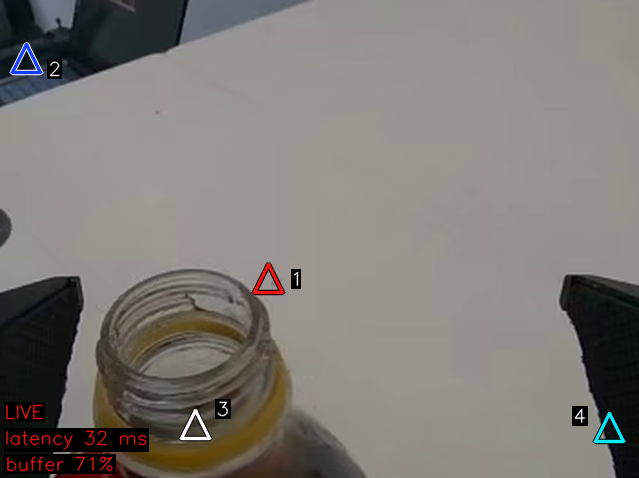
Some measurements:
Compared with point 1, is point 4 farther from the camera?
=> No
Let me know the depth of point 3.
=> 10.4 cm
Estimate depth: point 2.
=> 100.6 cm
